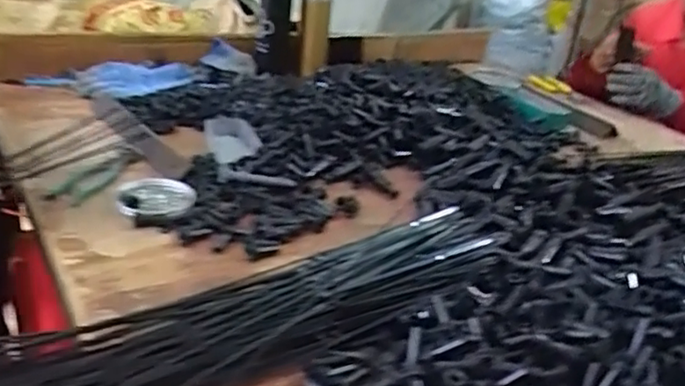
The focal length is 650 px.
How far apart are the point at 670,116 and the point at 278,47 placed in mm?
841

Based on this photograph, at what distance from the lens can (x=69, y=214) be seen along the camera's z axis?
0.73 meters

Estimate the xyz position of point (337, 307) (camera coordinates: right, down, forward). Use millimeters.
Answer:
(-5, 101, 570)

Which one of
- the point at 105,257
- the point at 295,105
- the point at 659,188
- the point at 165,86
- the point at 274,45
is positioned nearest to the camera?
the point at 105,257

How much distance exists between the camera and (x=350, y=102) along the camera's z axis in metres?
1.06

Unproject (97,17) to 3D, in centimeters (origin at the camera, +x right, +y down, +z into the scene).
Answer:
(-86.1, -61.7, 225.6)

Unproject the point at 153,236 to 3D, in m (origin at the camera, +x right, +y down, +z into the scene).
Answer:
(-0.209, 0.049, 0.711)

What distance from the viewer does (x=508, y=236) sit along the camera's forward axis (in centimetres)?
69.8

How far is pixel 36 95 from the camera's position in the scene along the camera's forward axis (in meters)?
1.04

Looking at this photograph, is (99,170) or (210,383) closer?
(210,383)

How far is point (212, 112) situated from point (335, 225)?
344 millimetres

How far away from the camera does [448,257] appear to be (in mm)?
659

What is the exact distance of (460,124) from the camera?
1049 millimetres

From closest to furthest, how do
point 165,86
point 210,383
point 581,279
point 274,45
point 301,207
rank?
point 210,383, point 581,279, point 301,207, point 165,86, point 274,45

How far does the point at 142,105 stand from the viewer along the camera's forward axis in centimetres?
100.8

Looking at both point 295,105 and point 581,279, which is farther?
point 295,105

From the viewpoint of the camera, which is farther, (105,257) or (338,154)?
(338,154)

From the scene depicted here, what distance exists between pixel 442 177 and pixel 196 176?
1.098ft

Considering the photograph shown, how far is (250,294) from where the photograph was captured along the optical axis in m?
0.58

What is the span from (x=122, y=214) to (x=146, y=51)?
468mm

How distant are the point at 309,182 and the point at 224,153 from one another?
125 millimetres

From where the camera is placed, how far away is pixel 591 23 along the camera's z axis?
8.810ft

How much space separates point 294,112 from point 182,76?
0.890ft
